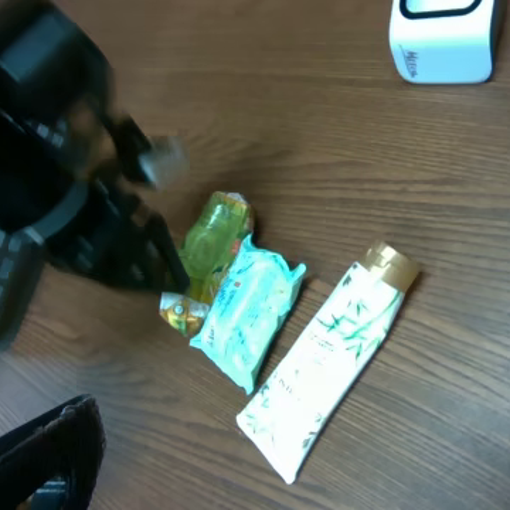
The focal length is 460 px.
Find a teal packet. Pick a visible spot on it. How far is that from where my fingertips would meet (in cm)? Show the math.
Where the fingertips would meet: at (320, 421), depth ~ 9.5 cm
Teal packet: at (261, 285), depth ~ 43.1 cm
Forward = object depth - fingertip depth = 43.1 - 9.5 = 33.6 cm
Right of the fingertips ~ -5.6 cm
Down from the fingertips ~ -0.4 cm
Straight-line distance = sqrt(forward**2 + right**2 + down**2) = sqrt(33.6**2 + (-5.6)**2 + (-0.4)**2) = 34.1 cm
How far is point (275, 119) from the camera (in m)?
0.526
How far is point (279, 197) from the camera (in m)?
0.488
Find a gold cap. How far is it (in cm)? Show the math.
Position in the image: (393, 268)
Edges: (367, 251), (412, 280)
Apparent span = sqrt((412 - 367)**2 + (280 - 251)**2) = 54 px
Physical span ~ 4.3 cm
Depth = focal length * physical span / apparent span = 460 * 4.3 / 54 = 36.6 cm
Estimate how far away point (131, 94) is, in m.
0.671
